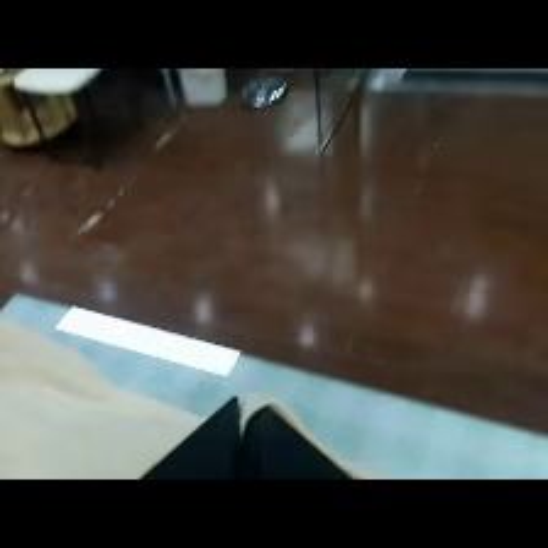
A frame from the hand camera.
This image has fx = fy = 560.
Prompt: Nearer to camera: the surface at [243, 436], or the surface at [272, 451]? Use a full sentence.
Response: The surface at [243, 436] and the surface at [272, 451] differ in depth, and the closer of them is the surface at [272, 451].

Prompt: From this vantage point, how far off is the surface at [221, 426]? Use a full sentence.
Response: The z-distance from the camera to the surface at [221, 426] is 6.5in.

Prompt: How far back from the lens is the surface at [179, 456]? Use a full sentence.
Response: The surface at [179, 456] has a depth from the camera of 5.6in.

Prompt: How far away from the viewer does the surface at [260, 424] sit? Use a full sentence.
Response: The camera is separated from the surface at [260, 424] by 6.6in.

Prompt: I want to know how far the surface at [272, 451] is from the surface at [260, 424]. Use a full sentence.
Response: As the crow flies, the surface at [272, 451] to the surface at [260, 424] is 0.8in.

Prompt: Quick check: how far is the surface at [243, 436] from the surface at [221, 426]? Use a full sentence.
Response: The actual distance between the surface at [243, 436] and the surface at [221, 426] is close to 0.6in.

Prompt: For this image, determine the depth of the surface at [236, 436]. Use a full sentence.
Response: The estimated depth of the surface at [236, 436] from the camera is 6.4in.

